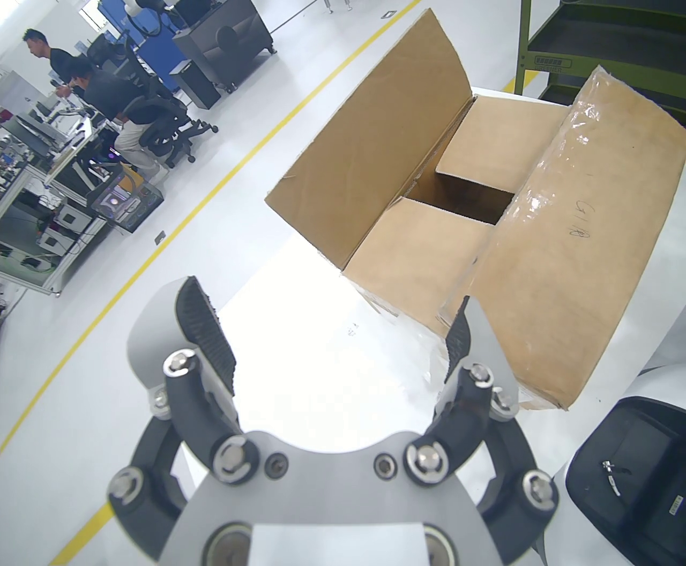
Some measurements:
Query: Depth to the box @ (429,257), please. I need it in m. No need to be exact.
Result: 0.27 m.
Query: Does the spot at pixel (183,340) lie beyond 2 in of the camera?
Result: Yes.
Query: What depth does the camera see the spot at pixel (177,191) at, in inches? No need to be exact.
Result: 96 in.
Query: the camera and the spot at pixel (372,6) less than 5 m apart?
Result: Yes.
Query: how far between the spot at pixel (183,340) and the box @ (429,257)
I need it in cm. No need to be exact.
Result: 25 cm.
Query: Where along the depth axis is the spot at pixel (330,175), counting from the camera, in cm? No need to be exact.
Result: 27 cm.
